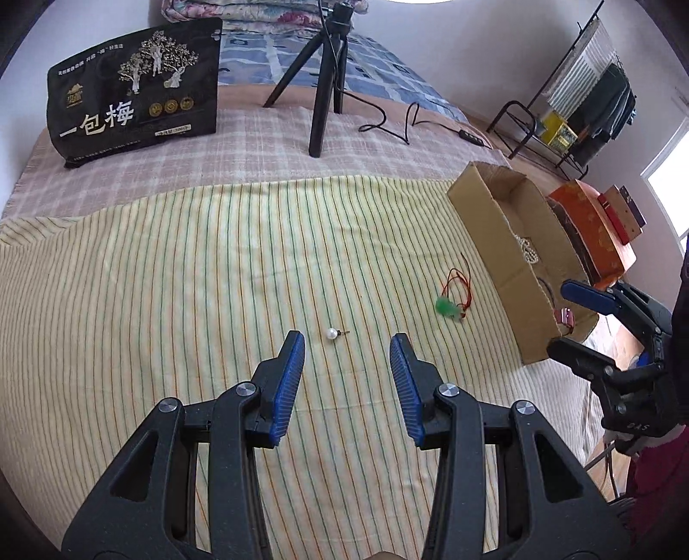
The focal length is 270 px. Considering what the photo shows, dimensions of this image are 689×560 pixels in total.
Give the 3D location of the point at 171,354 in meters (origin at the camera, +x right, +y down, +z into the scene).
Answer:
(-0.119, 0.057, 0.147)

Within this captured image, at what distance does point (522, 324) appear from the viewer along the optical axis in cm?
24.0

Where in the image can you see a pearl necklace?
[528, 252]

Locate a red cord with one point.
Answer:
(470,293)

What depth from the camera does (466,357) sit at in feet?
0.71

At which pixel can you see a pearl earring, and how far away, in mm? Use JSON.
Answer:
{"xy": [332, 333], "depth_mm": 191}

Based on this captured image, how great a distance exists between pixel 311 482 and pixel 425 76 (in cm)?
194.3

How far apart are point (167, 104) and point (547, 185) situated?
2.31 m

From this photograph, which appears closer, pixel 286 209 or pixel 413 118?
pixel 286 209

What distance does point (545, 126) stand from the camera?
4.531ft

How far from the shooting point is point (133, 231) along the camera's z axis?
0.572 ft

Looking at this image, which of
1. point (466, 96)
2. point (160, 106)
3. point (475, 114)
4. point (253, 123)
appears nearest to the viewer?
point (160, 106)

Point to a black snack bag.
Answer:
(133, 86)

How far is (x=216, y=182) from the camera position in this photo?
22.7 cm

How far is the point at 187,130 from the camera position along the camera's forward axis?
24.1cm

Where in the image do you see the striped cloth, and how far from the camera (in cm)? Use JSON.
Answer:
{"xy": [172, 280], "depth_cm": 17.1}

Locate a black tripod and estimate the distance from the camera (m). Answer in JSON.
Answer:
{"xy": [323, 86], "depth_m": 0.253}

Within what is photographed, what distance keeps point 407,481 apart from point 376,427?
5.6 cm

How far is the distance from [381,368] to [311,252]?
110mm

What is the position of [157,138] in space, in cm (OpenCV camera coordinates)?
(-22.2, -15.7, 22.5)

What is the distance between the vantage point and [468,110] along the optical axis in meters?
1.62

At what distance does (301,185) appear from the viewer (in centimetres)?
25.4

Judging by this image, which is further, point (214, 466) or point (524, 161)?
point (524, 161)
